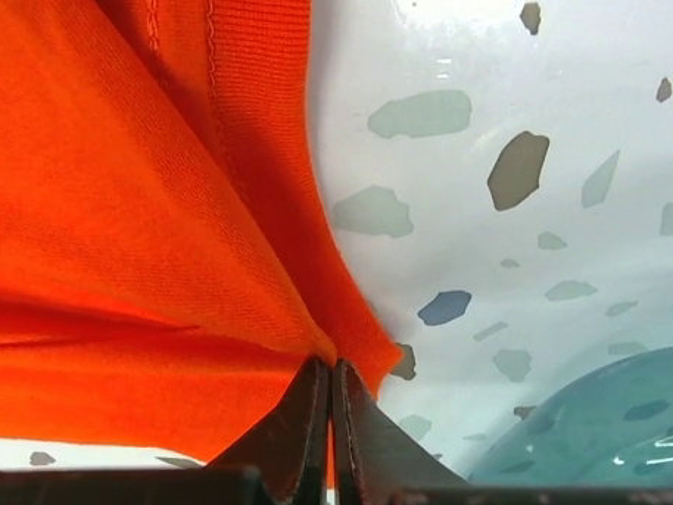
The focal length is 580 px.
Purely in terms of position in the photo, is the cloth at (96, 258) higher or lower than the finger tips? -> higher
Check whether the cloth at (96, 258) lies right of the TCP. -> no
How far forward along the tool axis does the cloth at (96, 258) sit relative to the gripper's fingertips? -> approx. 0.4 in
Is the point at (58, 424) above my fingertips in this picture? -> no
